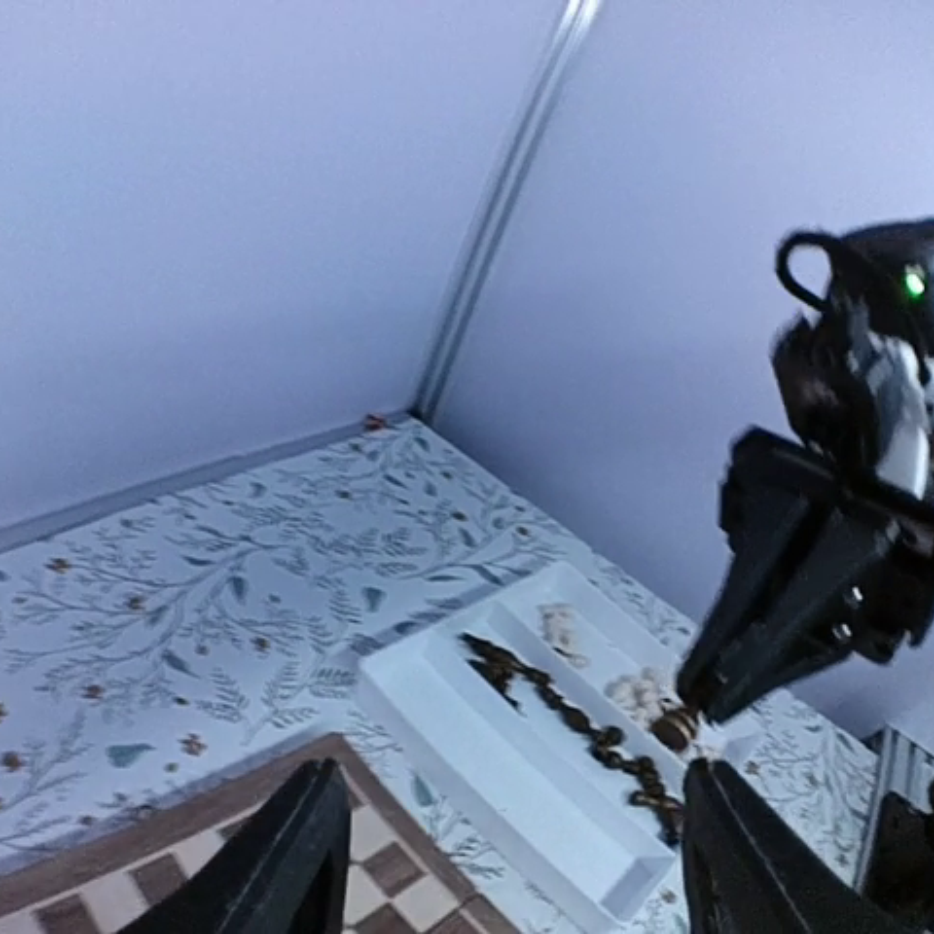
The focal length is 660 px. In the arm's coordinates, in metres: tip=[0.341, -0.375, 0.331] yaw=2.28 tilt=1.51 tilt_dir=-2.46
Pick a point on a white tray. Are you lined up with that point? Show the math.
White tray: at (516, 773)
Going straight down, the gripper lands: below the picture
Offset right in the picture: about 0.130 m
Offset up in the picture: about 0.230 m
Picture right, in the arm's axes = (cos(yaw), sin(yaw)) = (cos(2.28), sin(2.28)) = (-0.651, 0.759)
Picture up, in the arm's axes = (-sin(yaw), cos(yaw)) = (-0.759, -0.651)
Move = offset right * picture right + offset up * picture up = 0.130 * (-0.651, 0.759) + 0.230 * (-0.759, -0.651) = (-0.259, -0.051) m
Goal = tip + move = (0.341, -0.375) + (-0.259, -0.051) = (0.082, -0.426) m
Length of the move = sqrt((-0.259)^2 + (-0.051)^2) = 0.264 m
Lined up (within 0.02 m)? 0.264 >= 0.02, so no
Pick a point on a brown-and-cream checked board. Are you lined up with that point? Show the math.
Brown-and-cream checked board: at (405, 890)
Going straight down, the gripper lands: below the picture
Offset right in the picture: about 0.051 m
Offset up in the picture: about 0.107 m
Picture right, in the arm's axes = (cos(yaw), sin(yaw)) = (cos(2.28), sin(2.28)) = (-0.651, 0.759)
Picture up, in the arm's axes = (-sin(yaw), cos(yaw)) = (-0.759, -0.651)
Move = offset right * picture right + offset up * picture up = 0.051 * (-0.651, 0.759) + 0.107 * (-0.759, -0.651) = (-0.114, -0.031) m
Goal = tip + move = (0.341, -0.375) + (-0.114, -0.031) = (0.227, -0.406) m
Length of the move = sqrt((-0.114)^2 + (-0.031)^2) = 0.118 m
Lined up (within 0.02 m)? 0.118 >= 0.02, so no
